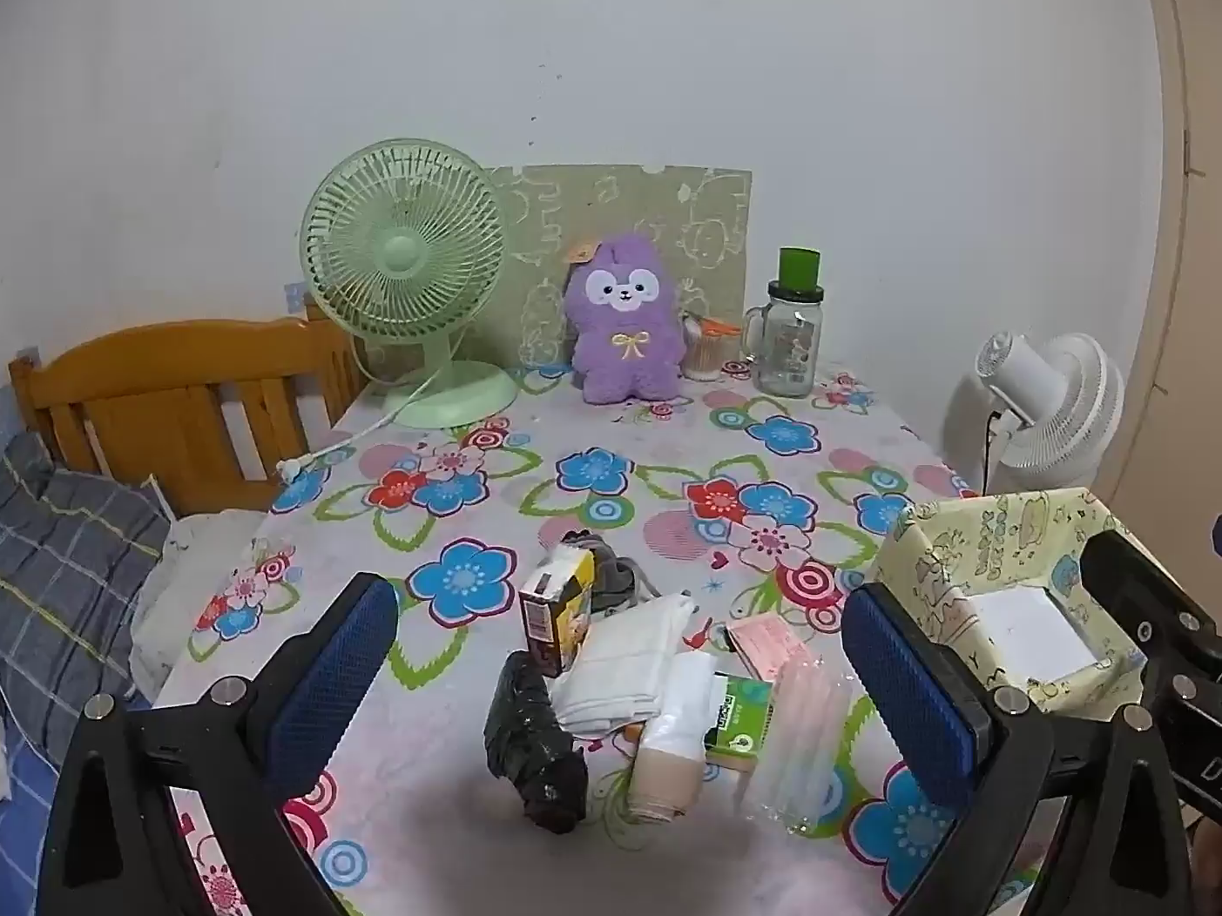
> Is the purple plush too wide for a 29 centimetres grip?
No.
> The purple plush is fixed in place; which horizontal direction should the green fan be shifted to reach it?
right
